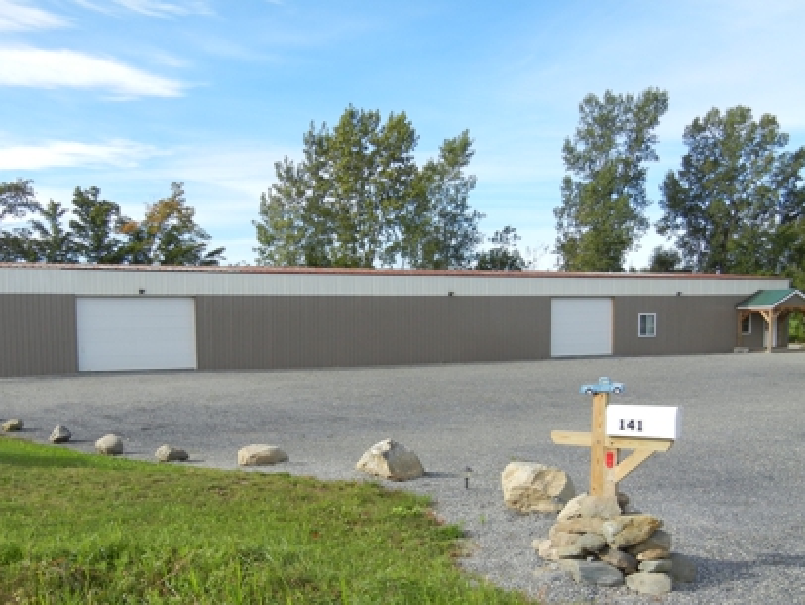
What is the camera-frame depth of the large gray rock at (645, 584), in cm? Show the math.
Edges: (624, 583), (672, 585)
Real size across the view ≈ 29.4 cm
Size in pixels = √((672 - 624)² + (585 - 583)²) = 48 px
Focal length ≈ 900 px
Distance from the camera = focal length × real size / size in pixels = 900 × 29.4 / 48 = 551.2 cm
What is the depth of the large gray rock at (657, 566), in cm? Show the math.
Edges: (638, 565), (672, 565)
Real size across the view ≈ 21.5 cm
Size in pixels = 672 - 638 = 34 px
Distance from the camera = focal length × real size / size in pixels = 900 × 21.5 / 34 = 569.1 cm
